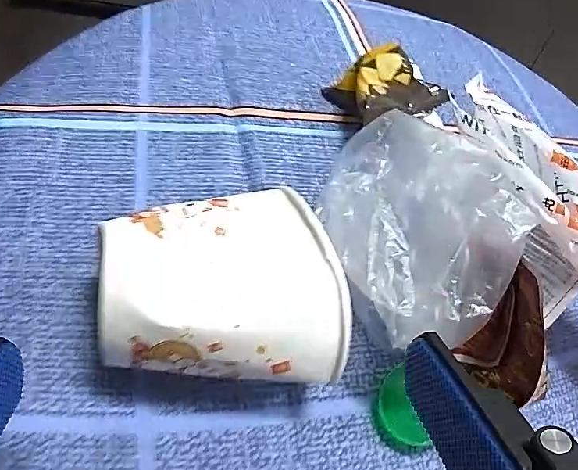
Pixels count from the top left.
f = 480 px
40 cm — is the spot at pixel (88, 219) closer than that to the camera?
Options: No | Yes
Yes
